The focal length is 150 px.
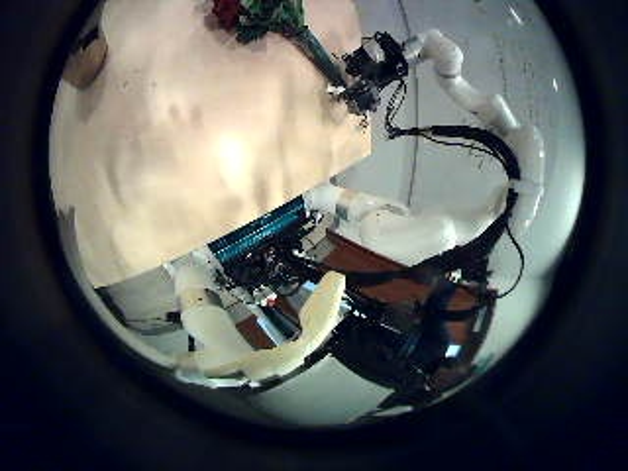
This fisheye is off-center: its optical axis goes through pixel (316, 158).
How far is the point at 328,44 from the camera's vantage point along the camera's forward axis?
439 mm

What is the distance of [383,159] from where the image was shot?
1.256 metres

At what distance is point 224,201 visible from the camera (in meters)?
0.292

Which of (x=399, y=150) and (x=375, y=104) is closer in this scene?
(x=375, y=104)

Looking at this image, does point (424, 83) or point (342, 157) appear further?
point (424, 83)

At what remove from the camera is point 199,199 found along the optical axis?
0.824ft

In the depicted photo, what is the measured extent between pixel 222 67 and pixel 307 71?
0.778 ft

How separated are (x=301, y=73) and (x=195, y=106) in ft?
0.938

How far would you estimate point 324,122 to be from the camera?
0.484m

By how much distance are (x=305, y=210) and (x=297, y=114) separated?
34.1 centimetres

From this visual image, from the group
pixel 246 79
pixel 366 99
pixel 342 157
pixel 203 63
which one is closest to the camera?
pixel 203 63

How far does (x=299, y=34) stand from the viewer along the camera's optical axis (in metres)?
0.297

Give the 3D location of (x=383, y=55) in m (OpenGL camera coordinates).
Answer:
(0.177, 0.270, -0.319)

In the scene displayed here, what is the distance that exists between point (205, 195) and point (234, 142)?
0.424ft

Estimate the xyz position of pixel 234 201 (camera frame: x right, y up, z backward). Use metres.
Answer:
(-0.187, -0.096, -0.309)

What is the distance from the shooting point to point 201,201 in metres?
0.254

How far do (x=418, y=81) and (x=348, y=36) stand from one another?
66.2 cm

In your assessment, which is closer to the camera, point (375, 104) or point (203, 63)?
point (203, 63)

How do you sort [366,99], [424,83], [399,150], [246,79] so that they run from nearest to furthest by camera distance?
[246,79]
[366,99]
[424,83]
[399,150]

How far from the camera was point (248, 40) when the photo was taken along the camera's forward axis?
0.238 m

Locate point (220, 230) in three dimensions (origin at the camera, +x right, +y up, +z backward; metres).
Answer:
(-0.222, -0.166, -0.288)

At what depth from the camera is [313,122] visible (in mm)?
448

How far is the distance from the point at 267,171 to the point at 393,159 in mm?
1145
